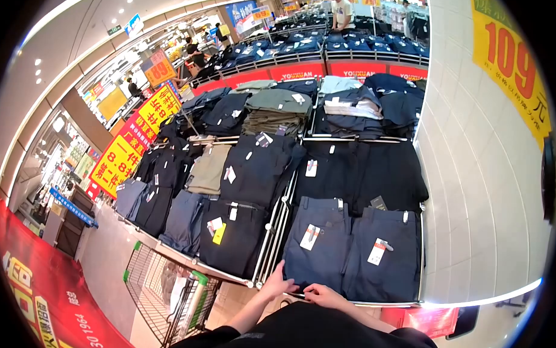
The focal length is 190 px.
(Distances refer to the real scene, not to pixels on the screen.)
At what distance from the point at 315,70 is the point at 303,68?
147mm

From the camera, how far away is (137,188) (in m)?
1.15

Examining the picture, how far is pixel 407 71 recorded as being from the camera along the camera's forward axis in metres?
1.44

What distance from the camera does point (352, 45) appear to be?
159.7 centimetres

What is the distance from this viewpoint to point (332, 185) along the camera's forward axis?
0.77m

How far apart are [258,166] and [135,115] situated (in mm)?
1406

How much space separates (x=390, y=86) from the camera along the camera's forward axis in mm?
851

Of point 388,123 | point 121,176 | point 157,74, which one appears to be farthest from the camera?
point 121,176

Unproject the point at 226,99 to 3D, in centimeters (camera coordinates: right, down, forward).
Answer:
(-36.4, -53.6, 122.1)

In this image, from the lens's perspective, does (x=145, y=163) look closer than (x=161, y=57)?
No

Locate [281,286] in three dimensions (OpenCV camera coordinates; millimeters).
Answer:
(10, 299, 433)

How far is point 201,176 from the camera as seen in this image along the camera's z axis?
3.376ft

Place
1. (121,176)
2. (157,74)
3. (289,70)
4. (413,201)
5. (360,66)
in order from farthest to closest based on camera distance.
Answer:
(289,70), (360,66), (121,176), (157,74), (413,201)

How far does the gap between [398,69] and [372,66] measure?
0.30m

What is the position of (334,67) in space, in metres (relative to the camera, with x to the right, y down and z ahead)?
(0.631, -1.175, 1.735)

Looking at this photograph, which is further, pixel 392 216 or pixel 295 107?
pixel 295 107

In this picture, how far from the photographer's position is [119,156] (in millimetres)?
1161

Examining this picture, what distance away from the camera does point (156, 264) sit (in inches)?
41.15

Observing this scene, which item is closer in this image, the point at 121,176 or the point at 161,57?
the point at 161,57

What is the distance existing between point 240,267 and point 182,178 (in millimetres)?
704

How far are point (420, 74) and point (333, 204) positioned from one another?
1.96 m

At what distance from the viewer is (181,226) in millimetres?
828

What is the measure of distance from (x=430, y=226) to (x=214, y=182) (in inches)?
40.67
